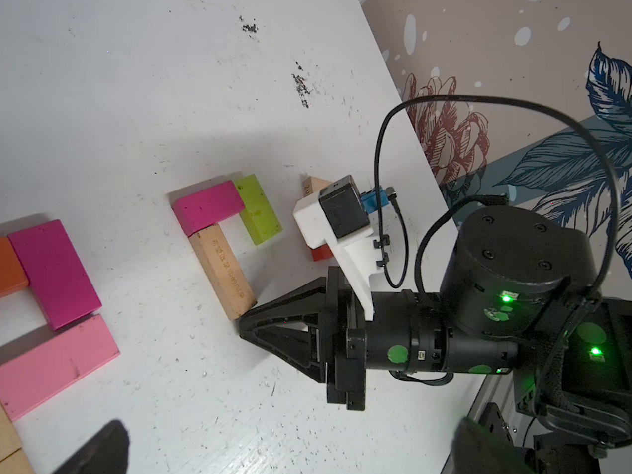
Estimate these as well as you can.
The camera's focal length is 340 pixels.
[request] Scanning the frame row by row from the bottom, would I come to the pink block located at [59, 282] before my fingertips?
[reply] no
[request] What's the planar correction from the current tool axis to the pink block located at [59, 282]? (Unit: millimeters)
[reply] 141 millimetres left, then 25 millimetres down
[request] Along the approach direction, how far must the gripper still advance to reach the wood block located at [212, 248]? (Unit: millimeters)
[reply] 187 millimetres
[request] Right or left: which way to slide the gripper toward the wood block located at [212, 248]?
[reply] left
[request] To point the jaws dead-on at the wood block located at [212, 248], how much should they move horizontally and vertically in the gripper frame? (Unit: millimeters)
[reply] 63 millimetres left, then 42 millimetres down
